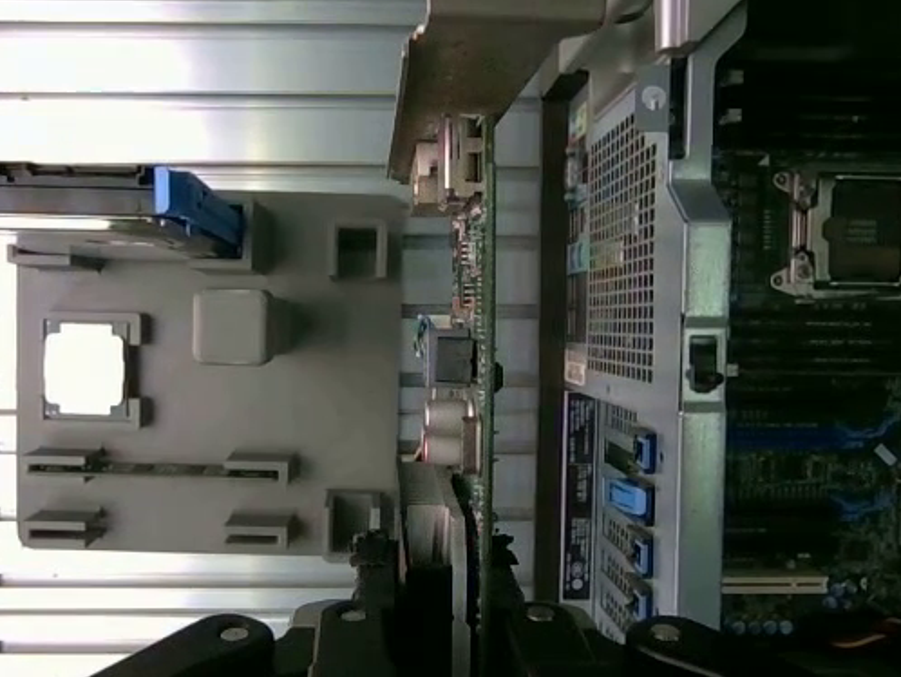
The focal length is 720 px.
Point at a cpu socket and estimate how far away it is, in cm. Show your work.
Pixel: (867, 219)
Edge pixels: (861, 165), (861, 295)
Span in pixels = 295 - 165 = 130 px
Real span ~ 7.2 cm
Depth = focal length * real span / span in pixels = 720 * 7.2 / 130 = 39.9 cm
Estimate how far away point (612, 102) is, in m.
0.321
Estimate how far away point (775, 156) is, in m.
0.389
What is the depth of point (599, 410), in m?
0.398
